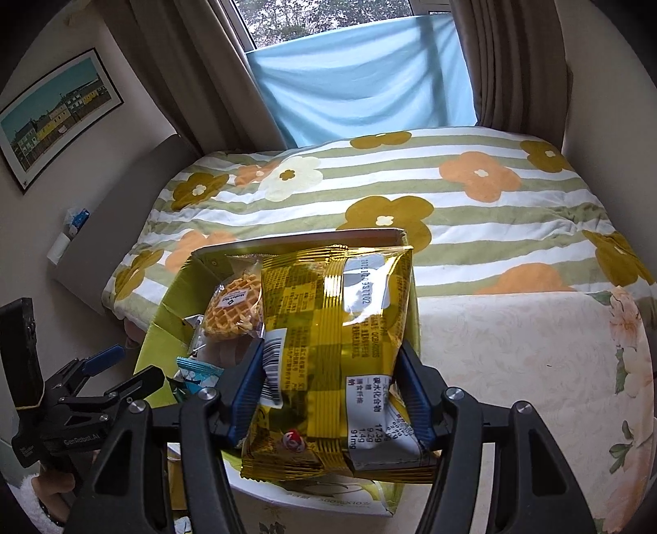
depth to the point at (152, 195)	99.3 cm
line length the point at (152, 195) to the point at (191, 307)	105.7 cm
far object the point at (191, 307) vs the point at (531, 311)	the point at (191, 307)
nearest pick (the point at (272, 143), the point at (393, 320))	the point at (393, 320)
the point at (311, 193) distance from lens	84.0 cm
